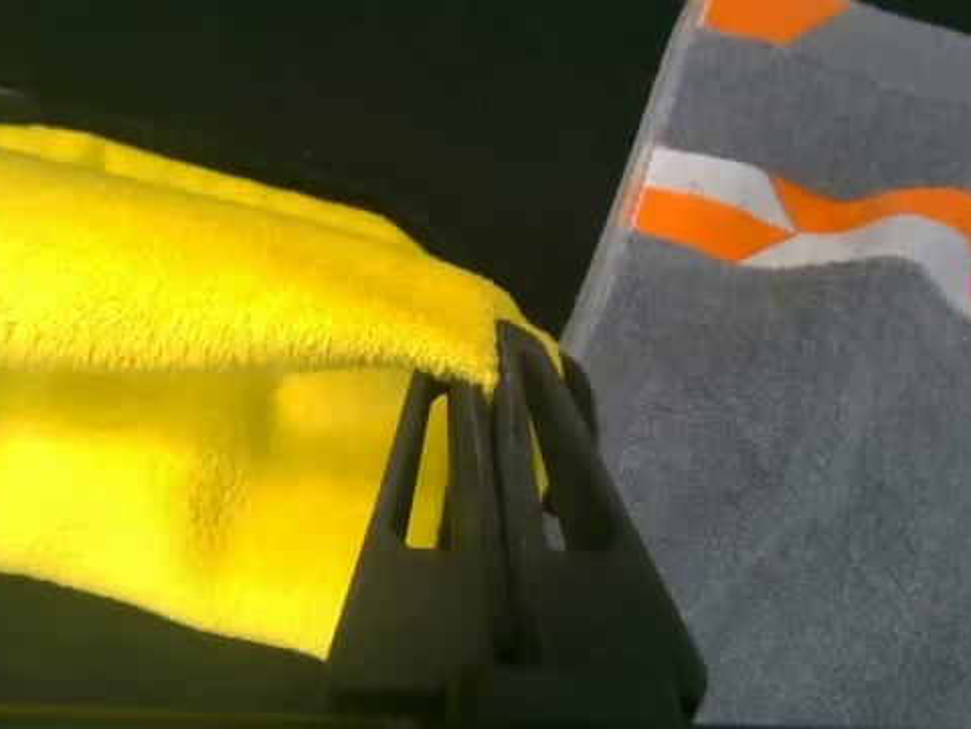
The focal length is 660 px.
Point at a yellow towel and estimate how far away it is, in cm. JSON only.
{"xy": [108, 335], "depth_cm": 13.3}
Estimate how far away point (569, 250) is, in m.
0.204
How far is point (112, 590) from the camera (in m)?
0.166
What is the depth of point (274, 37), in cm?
20.8
